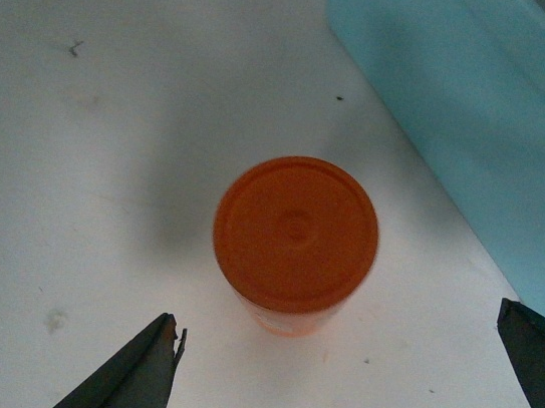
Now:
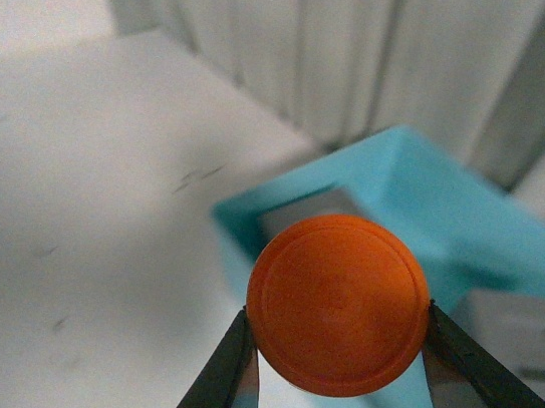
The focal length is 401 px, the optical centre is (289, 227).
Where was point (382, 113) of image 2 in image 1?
out of view
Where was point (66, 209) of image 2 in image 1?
out of view
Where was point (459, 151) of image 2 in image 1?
out of view
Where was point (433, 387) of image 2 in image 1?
on the gripper
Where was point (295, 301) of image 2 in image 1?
moved
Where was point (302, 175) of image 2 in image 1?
out of view
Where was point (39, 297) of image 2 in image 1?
[86, 8]
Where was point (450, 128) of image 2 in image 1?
out of view
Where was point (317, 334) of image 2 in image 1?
moved
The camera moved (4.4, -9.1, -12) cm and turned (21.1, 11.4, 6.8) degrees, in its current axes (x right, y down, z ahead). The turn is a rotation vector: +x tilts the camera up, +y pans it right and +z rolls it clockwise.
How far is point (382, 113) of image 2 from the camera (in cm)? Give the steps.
Match in image 1: out of view, so can't triangulate
Depth by eye ~ 41.1 cm
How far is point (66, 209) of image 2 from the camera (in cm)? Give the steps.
Match in image 1: out of view, so can't triangulate
Depth by eye ~ 44.9 cm
